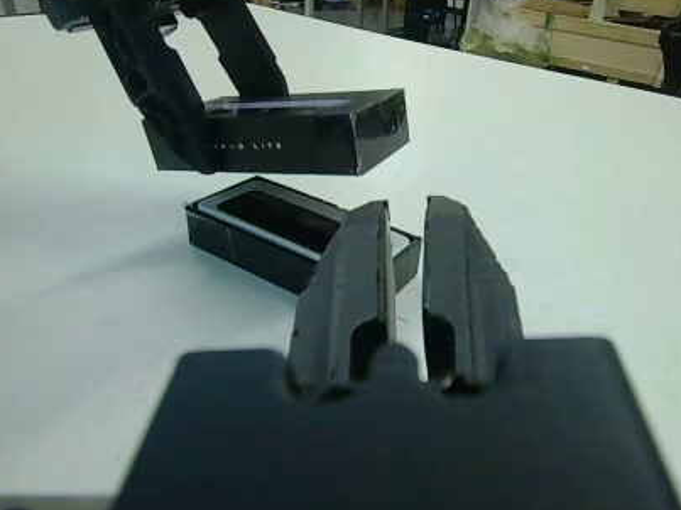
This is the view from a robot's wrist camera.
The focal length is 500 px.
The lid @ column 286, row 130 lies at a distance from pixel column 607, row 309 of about 16.7 centimetres.
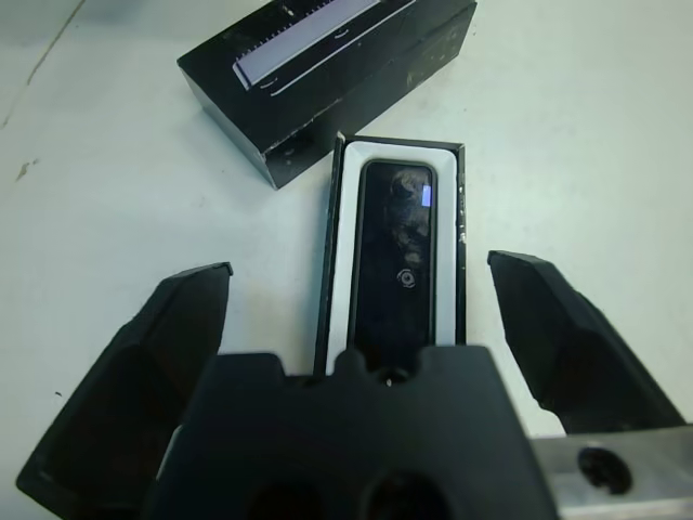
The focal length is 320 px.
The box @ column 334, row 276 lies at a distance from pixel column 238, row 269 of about 4.6 centimetres.
